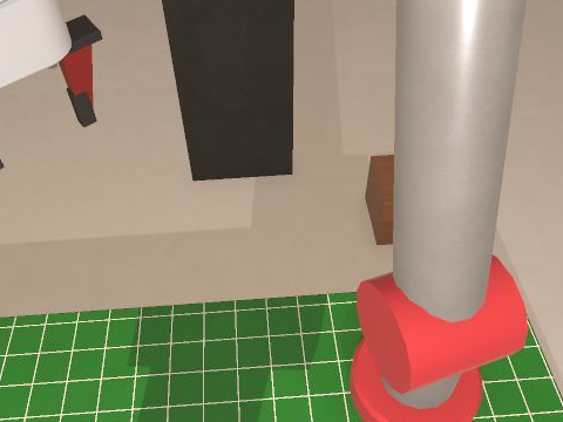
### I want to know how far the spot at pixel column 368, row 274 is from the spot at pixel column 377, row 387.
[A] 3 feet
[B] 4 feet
B

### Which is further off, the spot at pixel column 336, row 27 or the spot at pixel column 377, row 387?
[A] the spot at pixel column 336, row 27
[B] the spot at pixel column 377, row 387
A

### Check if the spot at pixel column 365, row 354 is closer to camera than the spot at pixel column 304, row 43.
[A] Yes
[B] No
A

